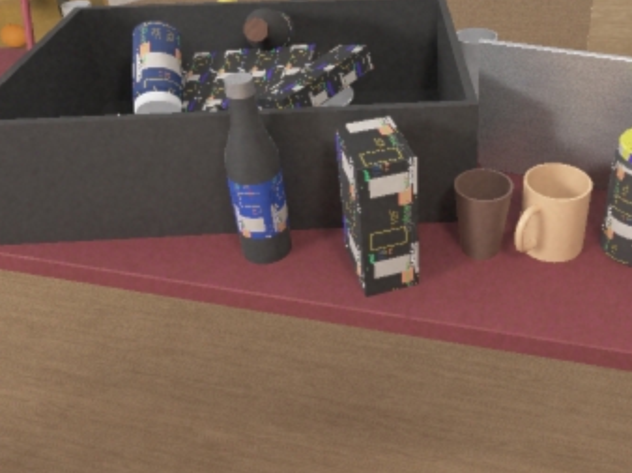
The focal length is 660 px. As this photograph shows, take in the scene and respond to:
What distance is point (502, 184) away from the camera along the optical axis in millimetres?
765

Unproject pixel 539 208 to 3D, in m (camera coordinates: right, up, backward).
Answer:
(0.254, 0.031, -0.731)

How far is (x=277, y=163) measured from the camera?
761mm

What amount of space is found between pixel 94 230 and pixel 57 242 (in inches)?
2.05

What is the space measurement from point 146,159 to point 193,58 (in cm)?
26.2

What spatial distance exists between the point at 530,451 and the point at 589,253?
3.015ft

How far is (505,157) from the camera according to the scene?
906mm

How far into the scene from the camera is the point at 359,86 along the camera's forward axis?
1158mm

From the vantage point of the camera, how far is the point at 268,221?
78.8 cm

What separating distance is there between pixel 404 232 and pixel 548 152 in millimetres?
288

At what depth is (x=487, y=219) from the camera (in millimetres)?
741

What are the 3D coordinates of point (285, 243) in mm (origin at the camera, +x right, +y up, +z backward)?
(-35, -8, -822)

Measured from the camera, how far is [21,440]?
5.797 feet

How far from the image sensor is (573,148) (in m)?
0.84

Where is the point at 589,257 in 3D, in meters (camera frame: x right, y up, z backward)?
(0.329, -0.026, -0.769)

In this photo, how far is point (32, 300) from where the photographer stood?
2.16m
